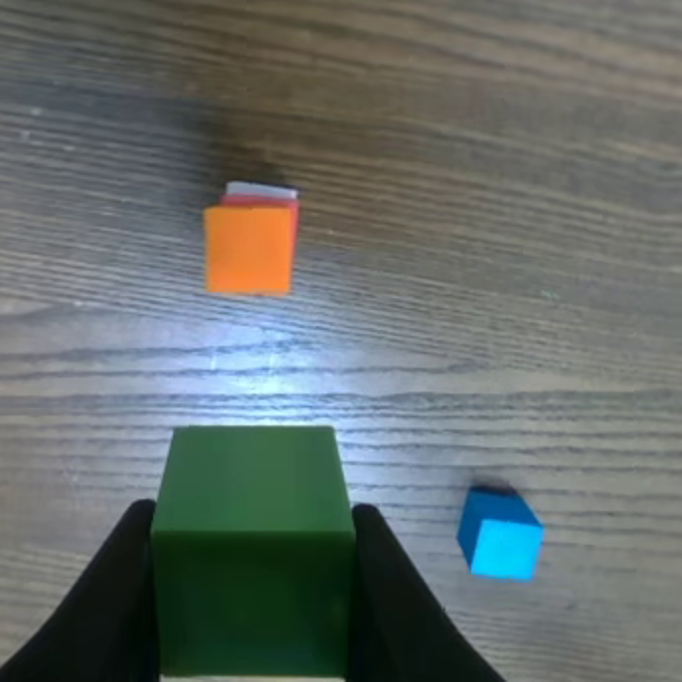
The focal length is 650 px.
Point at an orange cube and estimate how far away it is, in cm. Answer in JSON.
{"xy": [251, 251], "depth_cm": 22.2}
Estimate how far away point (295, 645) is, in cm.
8.9
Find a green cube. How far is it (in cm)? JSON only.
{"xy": [253, 527], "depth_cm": 8.7}
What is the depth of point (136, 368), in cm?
28.9
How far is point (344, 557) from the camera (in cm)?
8.6
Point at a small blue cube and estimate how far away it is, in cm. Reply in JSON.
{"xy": [500, 535], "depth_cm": 26.9}
